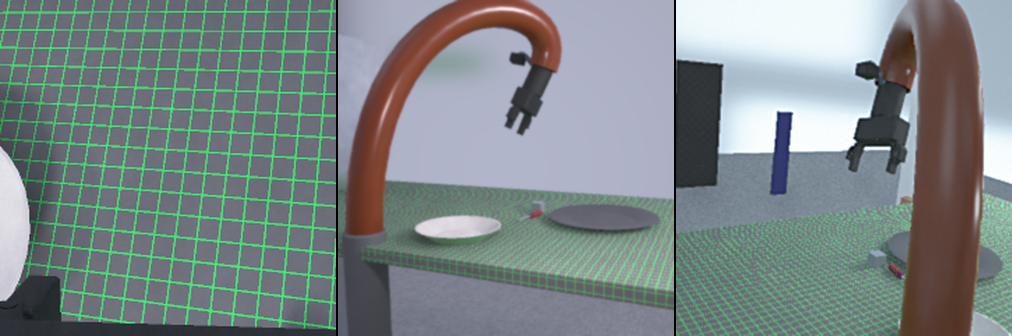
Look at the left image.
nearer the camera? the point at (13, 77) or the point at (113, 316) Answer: point at (113, 316)
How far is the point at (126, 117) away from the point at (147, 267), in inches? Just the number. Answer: 4.4
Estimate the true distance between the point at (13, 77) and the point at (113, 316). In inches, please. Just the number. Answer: 8.2
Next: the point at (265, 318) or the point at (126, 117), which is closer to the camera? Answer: point at (265, 318)
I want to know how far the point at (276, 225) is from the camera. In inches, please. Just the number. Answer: 14.8
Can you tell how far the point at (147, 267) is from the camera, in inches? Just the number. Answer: 15.6
